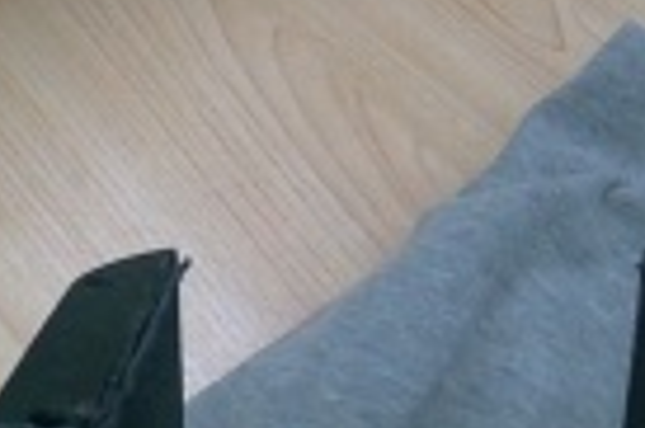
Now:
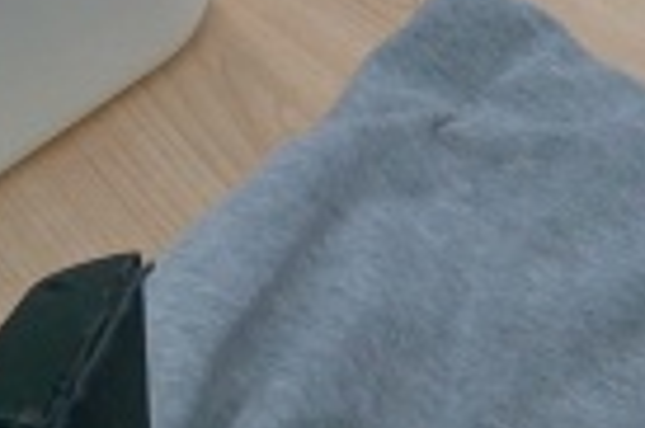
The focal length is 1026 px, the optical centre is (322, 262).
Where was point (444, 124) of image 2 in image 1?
[614, 189]
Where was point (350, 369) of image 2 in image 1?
out of view
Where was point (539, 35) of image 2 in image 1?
out of view
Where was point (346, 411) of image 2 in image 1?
out of view
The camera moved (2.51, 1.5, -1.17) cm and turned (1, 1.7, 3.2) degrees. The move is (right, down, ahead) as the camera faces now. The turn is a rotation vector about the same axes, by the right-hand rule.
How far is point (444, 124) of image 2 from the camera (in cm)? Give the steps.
Same point in image 1: (614, 189)
Lens distortion: small
Without the rotation = (614, 189) rotated by (-1, -1.7, -3.2) degrees = (577, 192)
Shift in x = 577 − 444 = 133 px
Pixels from centre = 577 − 322 = 255 px
Depth = (focal length × move right − pixels from centre × move ahead) ÷ shift = (1026 × 2.51 − 255 × (-1.17)) ÷ 133 = (2575.26 − (-298.35)) ÷ 133 = 2873.61 ÷ 133 = 21.6 cm
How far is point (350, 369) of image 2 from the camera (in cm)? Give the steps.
Same point in image 1: out of view, so can't triangulate
Estimated depth ≈ 17.5 cm
